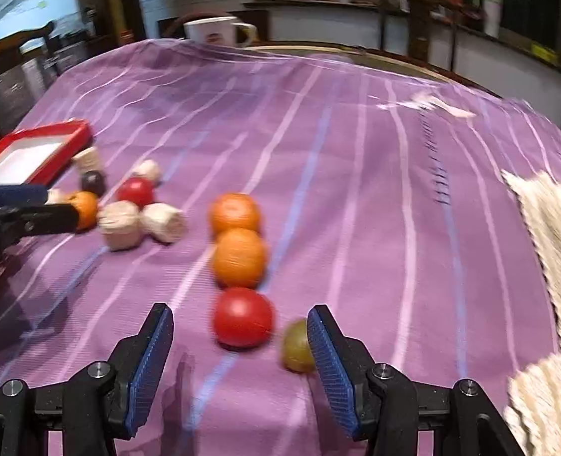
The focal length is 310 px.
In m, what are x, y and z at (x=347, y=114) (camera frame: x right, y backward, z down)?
(0.087, -0.362, -0.141)

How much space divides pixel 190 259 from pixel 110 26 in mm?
1749

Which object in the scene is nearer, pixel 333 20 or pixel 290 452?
pixel 290 452

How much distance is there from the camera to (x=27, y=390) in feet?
0.168

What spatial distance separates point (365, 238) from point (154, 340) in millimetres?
163

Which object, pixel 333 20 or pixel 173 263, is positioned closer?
pixel 173 263

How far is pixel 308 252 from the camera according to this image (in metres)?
0.203

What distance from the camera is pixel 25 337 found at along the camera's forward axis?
14.4 centimetres

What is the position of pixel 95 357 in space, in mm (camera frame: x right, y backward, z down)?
(-103, -141, 75)

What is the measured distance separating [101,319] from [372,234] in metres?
0.190

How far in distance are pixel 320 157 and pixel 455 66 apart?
4.665ft

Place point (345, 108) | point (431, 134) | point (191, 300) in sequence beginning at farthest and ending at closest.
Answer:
point (345, 108)
point (431, 134)
point (191, 300)

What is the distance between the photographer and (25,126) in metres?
0.408

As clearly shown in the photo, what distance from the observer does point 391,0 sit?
111.4 cm

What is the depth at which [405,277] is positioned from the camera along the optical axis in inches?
7.39

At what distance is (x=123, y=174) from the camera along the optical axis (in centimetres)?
27.7

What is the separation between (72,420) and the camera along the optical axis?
0.046 meters

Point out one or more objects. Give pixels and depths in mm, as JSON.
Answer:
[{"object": "red tomato", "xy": [242, 318], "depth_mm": 143}, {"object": "green fruit", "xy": [296, 353], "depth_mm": 138}]
